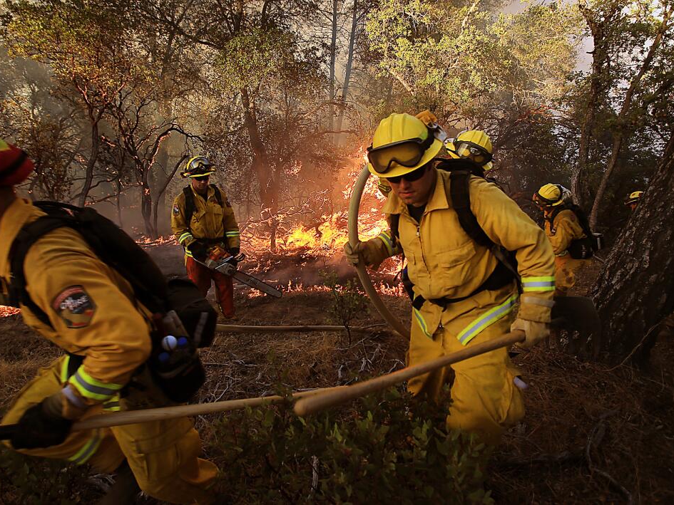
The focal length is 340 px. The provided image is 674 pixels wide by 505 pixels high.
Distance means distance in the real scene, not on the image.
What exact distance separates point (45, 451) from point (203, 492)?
100cm

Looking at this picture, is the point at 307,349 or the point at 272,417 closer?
the point at 272,417

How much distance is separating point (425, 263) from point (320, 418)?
53.2 inches

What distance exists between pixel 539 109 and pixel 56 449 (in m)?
16.5

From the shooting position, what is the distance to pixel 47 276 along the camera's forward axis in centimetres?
149

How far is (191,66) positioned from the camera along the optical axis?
12.8 m

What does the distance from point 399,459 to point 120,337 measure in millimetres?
1840

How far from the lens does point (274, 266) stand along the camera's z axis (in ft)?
38.1

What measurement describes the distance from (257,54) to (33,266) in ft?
34.5

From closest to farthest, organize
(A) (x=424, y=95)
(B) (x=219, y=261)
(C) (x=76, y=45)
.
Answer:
(B) (x=219, y=261)
(C) (x=76, y=45)
(A) (x=424, y=95)

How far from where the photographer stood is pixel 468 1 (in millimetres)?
17341

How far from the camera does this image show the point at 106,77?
9.32 metres

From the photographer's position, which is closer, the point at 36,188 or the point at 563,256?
the point at 563,256

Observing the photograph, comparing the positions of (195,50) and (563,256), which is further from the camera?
(195,50)

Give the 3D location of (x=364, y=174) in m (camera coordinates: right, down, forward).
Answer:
(0.23, -0.70, 3.09)

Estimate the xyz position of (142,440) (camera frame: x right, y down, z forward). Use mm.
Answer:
(-1125, 1085, 1923)

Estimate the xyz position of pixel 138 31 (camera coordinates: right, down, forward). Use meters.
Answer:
(-6.30, -6.97, 10.53)

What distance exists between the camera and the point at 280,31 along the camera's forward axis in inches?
454

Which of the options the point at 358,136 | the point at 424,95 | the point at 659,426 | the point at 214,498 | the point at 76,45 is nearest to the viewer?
the point at 214,498

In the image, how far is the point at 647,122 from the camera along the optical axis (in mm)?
6115

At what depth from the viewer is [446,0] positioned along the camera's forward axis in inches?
538

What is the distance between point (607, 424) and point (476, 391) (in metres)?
1.83

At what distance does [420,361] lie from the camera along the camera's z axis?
2.93 metres
